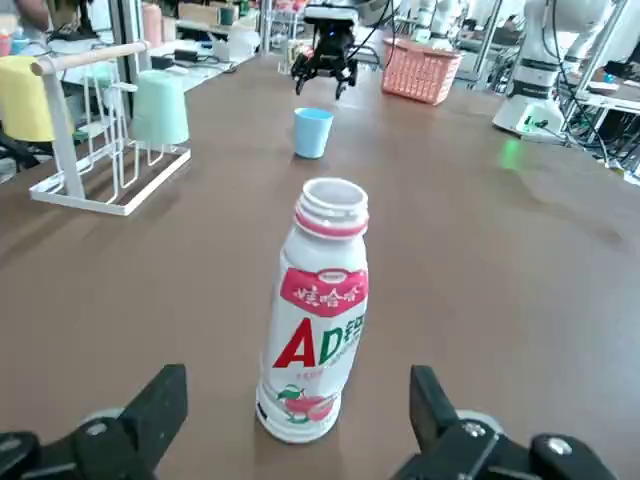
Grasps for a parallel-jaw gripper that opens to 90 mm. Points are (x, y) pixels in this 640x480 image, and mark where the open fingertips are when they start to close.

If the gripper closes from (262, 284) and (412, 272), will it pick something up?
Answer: No

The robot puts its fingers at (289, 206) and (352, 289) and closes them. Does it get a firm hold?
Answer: Yes

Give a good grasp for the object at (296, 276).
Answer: [[267, 238], [381, 258]]

